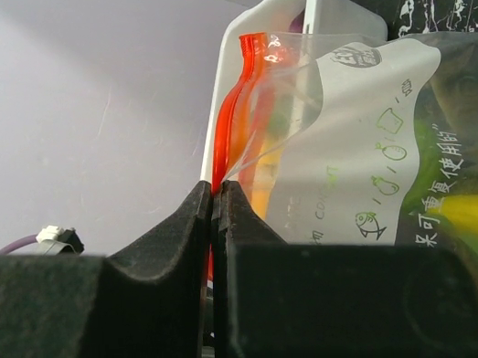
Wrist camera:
[INFO] fingertip-to-bag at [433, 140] lateral offset (m; positive means left): -0.11
